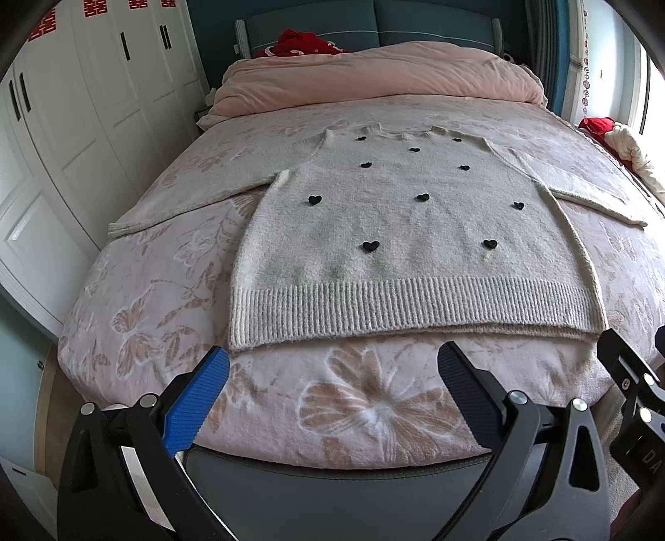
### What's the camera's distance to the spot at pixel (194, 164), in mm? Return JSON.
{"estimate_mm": 577}

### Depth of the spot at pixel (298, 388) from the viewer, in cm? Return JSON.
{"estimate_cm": 21.1}

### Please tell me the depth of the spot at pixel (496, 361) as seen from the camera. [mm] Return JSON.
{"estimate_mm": 193}

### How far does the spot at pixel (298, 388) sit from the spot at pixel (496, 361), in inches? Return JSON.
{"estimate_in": 7.3}

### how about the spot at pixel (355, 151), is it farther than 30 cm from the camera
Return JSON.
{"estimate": true}

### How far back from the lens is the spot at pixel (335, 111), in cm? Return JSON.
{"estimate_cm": 71.3}

